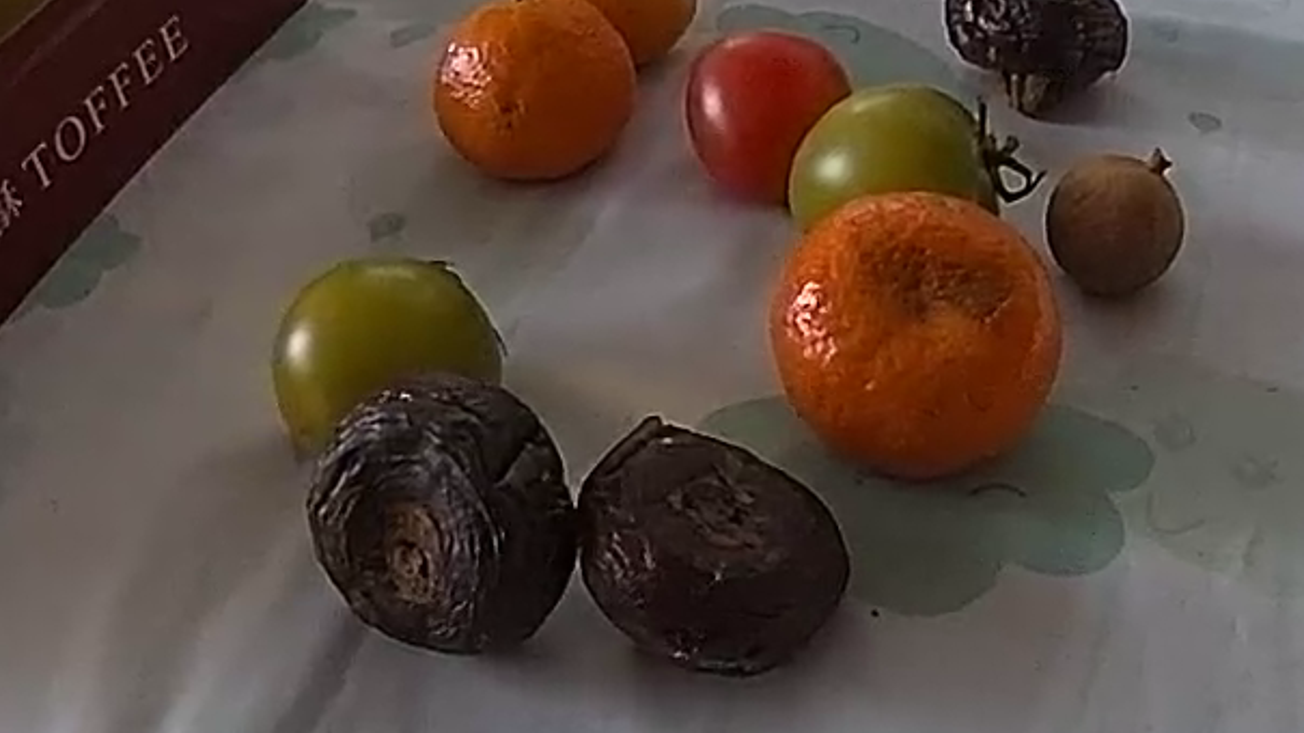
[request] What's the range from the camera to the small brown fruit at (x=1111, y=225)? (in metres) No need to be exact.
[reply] About 0.21 m
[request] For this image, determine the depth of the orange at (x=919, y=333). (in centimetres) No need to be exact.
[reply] About 18 cm
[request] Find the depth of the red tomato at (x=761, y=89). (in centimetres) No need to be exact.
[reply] About 23 cm
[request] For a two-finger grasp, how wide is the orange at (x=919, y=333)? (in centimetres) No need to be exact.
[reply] About 4 cm
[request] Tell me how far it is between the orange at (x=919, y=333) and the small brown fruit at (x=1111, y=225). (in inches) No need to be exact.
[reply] About 2 in
